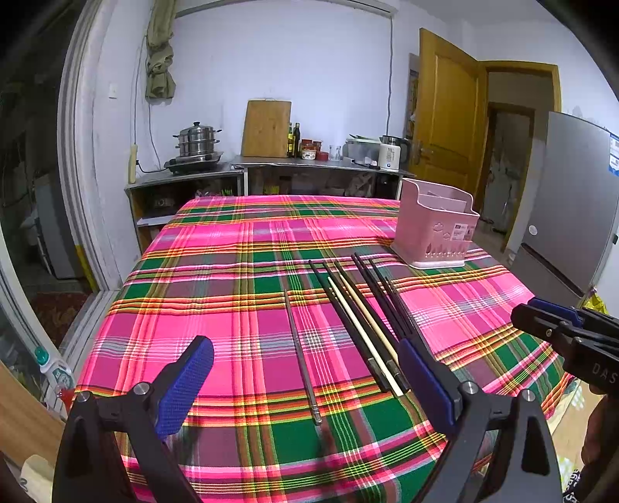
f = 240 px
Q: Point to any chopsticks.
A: x=362, y=321
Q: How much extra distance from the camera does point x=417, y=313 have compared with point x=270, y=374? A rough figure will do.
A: 0.08m.
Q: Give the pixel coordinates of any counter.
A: x=222, y=170
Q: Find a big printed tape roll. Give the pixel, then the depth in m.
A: Not found.
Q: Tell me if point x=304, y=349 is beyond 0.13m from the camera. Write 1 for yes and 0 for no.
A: 1
